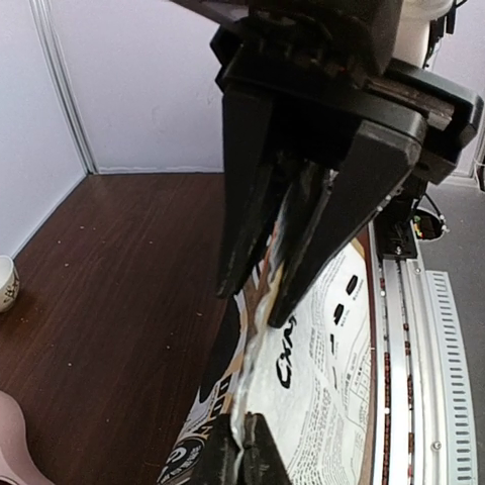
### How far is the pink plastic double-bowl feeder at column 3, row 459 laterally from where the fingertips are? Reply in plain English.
The left/right displacement of the pink plastic double-bowl feeder at column 3, row 459 relative to the tool tip is 0.273 m to the left.

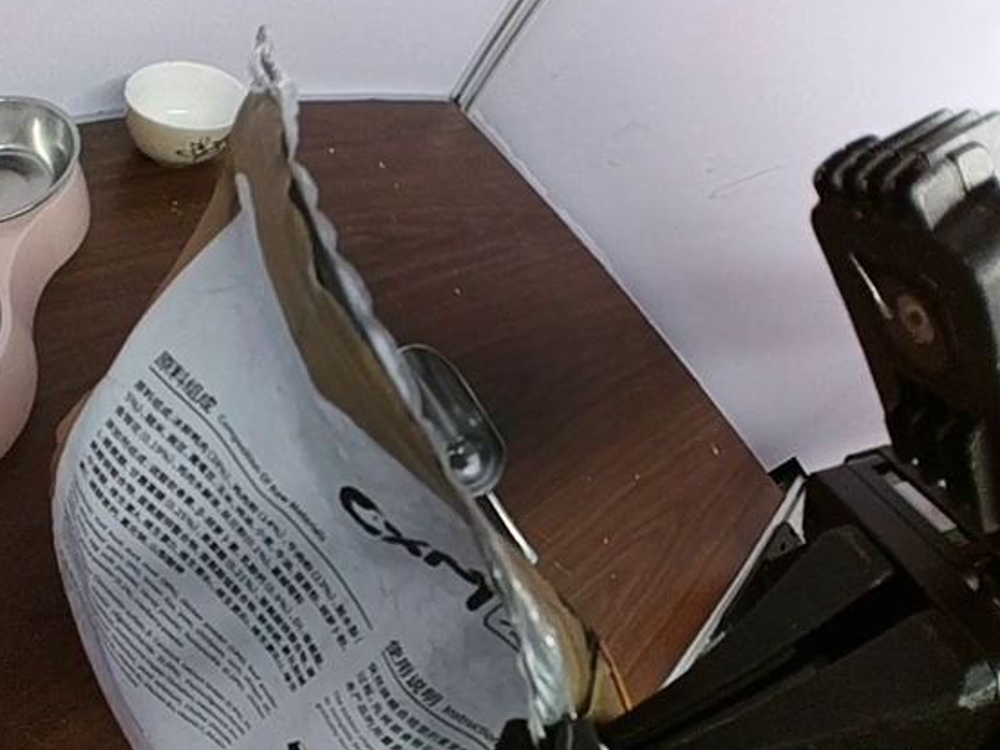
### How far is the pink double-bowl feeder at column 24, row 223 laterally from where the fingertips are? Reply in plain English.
The left/right displacement of the pink double-bowl feeder at column 24, row 223 relative to the tool tip is 0.345 m to the left.

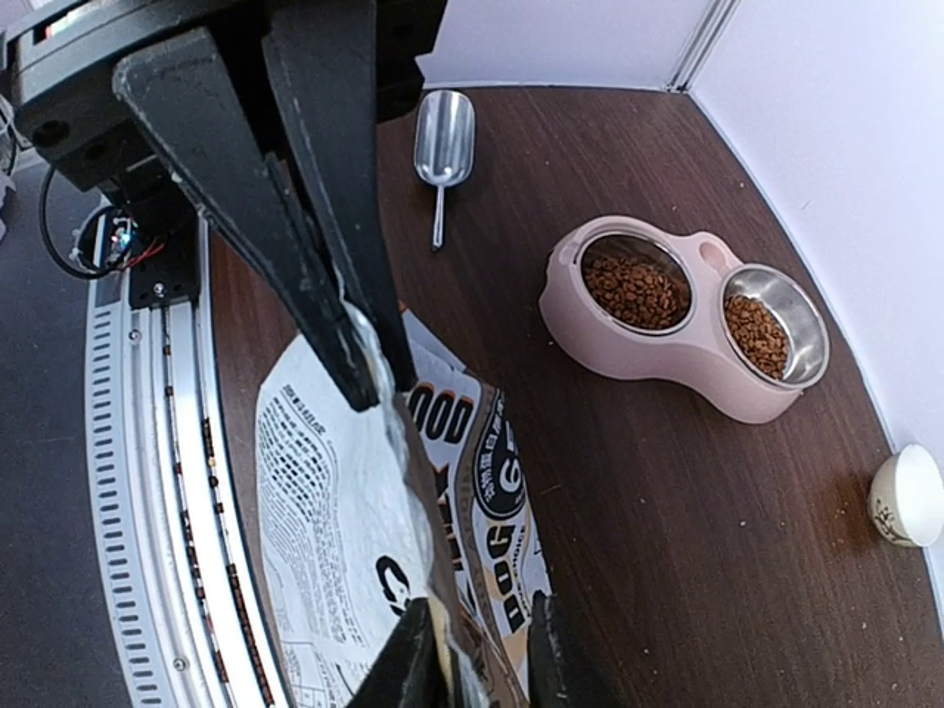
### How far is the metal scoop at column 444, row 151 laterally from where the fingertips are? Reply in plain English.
The left/right displacement of the metal scoop at column 444, row 151 relative to the tool tip is 0.037 m to the left.

